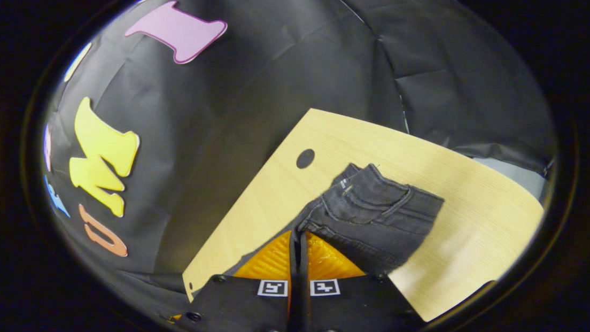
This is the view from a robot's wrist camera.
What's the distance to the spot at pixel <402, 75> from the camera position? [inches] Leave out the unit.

19.0

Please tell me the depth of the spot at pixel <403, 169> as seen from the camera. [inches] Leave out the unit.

8.5

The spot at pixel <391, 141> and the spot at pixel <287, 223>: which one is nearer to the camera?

spot at pixel <391, 141>

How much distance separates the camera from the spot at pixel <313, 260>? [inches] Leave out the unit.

3.7

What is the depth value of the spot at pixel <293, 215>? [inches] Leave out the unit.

12.8

